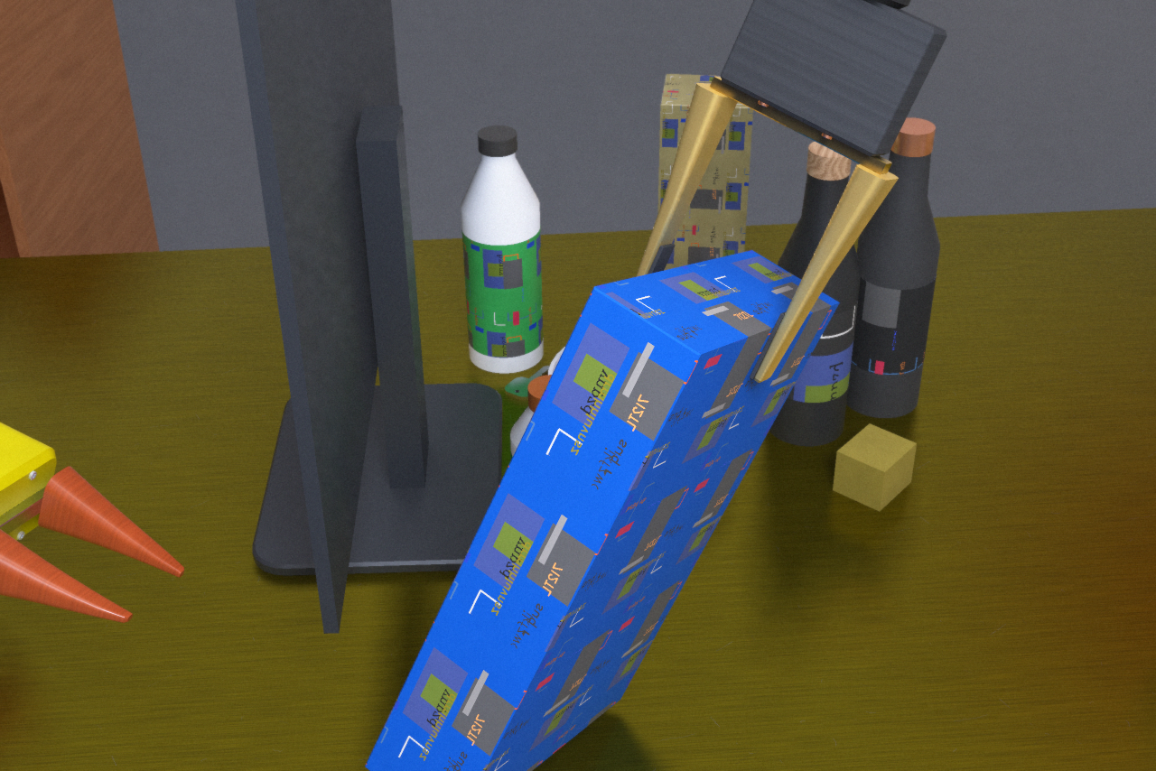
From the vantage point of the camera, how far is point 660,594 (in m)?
0.813

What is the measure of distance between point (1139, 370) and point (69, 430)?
854mm

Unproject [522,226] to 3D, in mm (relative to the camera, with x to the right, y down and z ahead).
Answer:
(-43, -123, 1131)

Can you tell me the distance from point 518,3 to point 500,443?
3233 mm

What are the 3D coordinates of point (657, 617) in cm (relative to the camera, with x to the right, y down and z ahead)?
(4.5, 13.3, 84.0)

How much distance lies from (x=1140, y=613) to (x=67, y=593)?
660mm

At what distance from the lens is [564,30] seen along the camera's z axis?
3949 millimetres

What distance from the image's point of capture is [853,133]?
654mm

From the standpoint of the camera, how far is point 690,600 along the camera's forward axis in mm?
968

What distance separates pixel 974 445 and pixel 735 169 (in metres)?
0.295

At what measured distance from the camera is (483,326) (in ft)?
3.869

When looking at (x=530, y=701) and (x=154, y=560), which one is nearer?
(x=530, y=701)

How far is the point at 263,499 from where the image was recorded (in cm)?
104.9

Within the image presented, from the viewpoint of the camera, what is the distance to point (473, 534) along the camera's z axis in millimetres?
1011

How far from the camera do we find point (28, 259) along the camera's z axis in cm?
136.8

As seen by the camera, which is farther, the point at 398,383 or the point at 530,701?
the point at 398,383

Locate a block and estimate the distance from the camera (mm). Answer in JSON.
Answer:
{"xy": [874, 467], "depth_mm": 1030}

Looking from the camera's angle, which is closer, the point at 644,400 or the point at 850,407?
the point at 644,400
